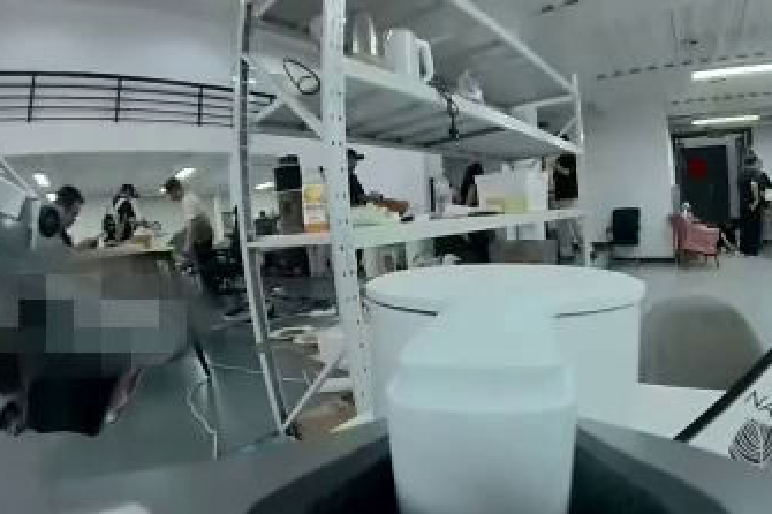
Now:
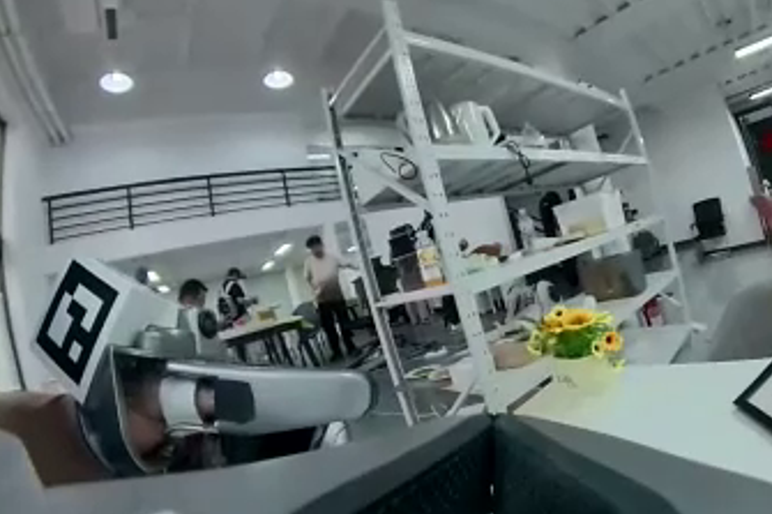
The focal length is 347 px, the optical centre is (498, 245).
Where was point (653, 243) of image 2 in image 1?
[570, 237]
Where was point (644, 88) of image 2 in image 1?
[594, 86]
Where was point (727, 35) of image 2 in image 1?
[688, 55]
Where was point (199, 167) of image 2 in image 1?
[114, 65]
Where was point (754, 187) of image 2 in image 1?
[674, 207]
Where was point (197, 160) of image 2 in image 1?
[114, 58]
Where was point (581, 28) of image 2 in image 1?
[548, 5]
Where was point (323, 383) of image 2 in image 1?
moved
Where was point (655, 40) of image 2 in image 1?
[618, 40]
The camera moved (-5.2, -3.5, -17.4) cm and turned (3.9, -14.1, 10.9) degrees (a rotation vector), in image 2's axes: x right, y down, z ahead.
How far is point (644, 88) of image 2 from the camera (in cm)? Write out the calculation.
In image 1: (594, 86)
Lens distortion: too large to triangulate
Depth by eye ≈ 470.4 cm
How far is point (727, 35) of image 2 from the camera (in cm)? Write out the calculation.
In image 1: (688, 55)
Lens distortion: too large to triangulate
Depth by eye ≈ 342.6 cm
